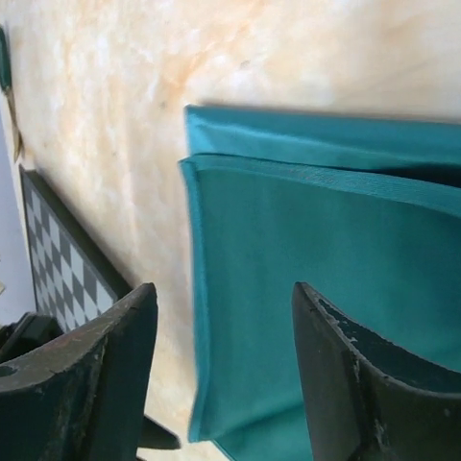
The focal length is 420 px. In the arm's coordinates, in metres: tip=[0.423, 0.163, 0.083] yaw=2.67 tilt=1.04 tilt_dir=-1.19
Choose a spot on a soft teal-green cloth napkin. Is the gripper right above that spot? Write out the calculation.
Soft teal-green cloth napkin: pixel (460, 230)
Spot straight below the gripper: (337, 256)
Gap right in the picture: about 0.052 m
Gap up in the picture: about 0.023 m
Picture right, in the arm's axes = (cos(yaw), sin(yaw)) = (cos(2.67), sin(2.67)) = (-0.891, 0.454)
Picture up, in the arm's axes = (-sin(yaw), cos(yaw)) = (-0.454, -0.891)
Move = gap right * picture right + gap up * picture up = 0.052 * (-0.891, 0.454) + 0.023 * (-0.454, -0.891) = (-0.057, 0.003) m
Goal = tip + move = (0.423, 0.163) + (-0.057, 0.003) = (0.366, 0.166) m
Length of the move = sqrt((-0.057)^2 + 0.003^2) = 0.057 m
Lined up (within 0.02 m)? 0.057 >= 0.02, so no
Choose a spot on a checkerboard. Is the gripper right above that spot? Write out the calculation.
Checkerboard: pixel (81, 285)
Spot straight below the gripper: (337, 256)
Gap right in the picture: about -0.322 m
Gap up in the picture: about -0.116 m
Picture right, in the arm's axes = (cos(yaw), sin(yaw)) = (cos(2.67), sin(2.67)) = (-0.891, 0.454)
Picture up, in the arm's axes = (-sin(yaw), cos(yaw)) = (-0.454, -0.891)
Move = gap right * picture right + gap up * picture up = -0.322 * (-0.891, 0.454) + (-0.116) * (-0.454, -0.891) = (0.340, -0.043) m
Goal = tip + move = (0.423, 0.163) + (0.340, -0.043) = (0.763, 0.120) m
Length of the move = sqrt(0.340^2 + (-0.043)^2) = 0.343 m
Lined up (within 0.02 m)? 0.343 >= 0.02, so no
